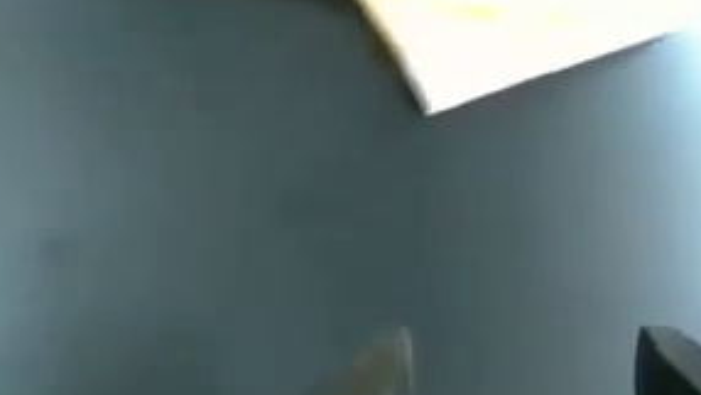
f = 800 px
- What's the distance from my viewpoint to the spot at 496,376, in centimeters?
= 28.5
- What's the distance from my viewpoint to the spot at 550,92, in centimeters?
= 31.9
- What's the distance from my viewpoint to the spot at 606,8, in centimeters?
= 29.8
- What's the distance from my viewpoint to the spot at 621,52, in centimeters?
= 33.6
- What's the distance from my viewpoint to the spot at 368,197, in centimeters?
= 28.4
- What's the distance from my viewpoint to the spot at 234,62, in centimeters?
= 27.9
